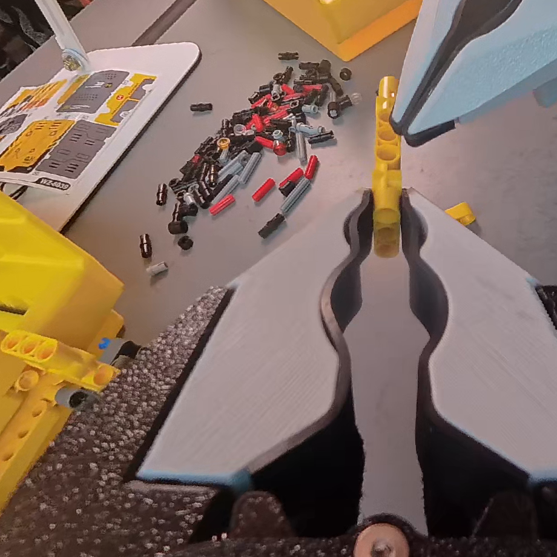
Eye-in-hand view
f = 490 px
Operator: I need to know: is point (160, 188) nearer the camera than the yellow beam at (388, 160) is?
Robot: No.
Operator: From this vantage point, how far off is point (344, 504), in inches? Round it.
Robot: That's 7 in.
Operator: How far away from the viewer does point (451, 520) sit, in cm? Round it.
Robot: About 16 cm from the camera.
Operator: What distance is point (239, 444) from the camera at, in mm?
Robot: The depth is 72 mm.
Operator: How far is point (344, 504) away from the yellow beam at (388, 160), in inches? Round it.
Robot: approx 5 in
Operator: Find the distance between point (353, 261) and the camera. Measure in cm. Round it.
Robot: It's about 10 cm away.
